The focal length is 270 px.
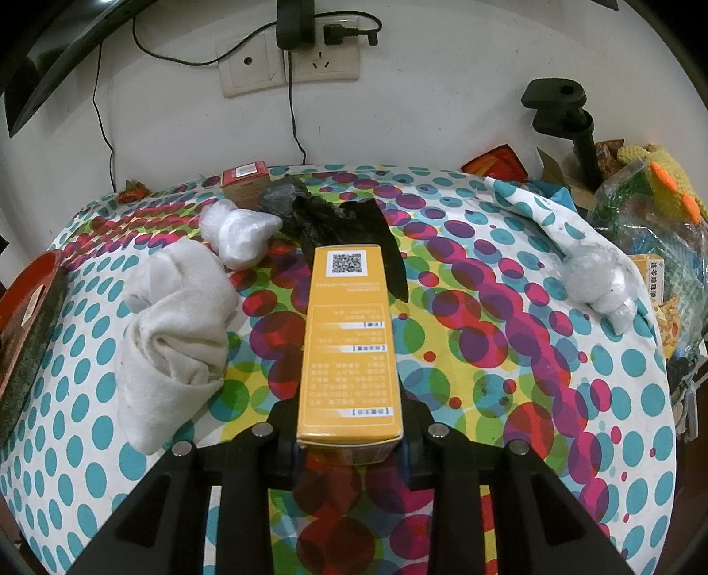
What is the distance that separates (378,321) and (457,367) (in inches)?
2.67

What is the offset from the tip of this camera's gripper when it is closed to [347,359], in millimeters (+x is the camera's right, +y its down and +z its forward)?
(-2, -19, -43)

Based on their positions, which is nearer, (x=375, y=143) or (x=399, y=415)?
(x=399, y=415)

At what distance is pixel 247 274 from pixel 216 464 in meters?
0.148

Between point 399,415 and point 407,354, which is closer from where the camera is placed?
point 399,415

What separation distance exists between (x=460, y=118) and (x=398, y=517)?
0.375 m

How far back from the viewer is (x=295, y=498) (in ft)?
0.317

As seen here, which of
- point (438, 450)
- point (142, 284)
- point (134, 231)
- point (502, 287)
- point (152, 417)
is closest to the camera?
point (438, 450)

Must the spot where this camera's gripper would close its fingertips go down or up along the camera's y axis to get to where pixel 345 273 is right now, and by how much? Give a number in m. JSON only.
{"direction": "up", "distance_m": 0.050}

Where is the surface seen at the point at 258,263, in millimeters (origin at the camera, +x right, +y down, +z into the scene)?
(-69, -32, 197)

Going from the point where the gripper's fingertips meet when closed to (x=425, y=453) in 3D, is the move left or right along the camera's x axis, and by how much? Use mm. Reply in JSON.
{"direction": "right", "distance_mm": 21}

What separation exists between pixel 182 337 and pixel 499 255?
22.0cm

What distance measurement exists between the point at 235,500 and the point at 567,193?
15.18 inches

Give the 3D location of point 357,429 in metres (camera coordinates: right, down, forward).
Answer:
(0.002, 0.035, 0.072)

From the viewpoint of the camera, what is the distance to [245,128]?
283 mm

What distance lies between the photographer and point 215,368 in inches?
4.74

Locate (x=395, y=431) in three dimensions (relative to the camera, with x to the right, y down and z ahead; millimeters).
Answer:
(13, 36, 71)

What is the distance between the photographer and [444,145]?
0.930 feet

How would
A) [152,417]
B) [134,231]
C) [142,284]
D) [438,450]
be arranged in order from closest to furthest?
[438,450]
[152,417]
[142,284]
[134,231]

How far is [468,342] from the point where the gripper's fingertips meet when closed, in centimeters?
7.1

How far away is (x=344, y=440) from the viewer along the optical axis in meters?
0.071

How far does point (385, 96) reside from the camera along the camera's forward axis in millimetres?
245

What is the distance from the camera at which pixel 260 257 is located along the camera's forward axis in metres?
0.179

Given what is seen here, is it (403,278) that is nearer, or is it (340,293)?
(340,293)

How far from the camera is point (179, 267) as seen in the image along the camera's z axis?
0.125 meters

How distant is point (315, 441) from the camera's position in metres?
0.072

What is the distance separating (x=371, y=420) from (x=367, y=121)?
12.74 inches
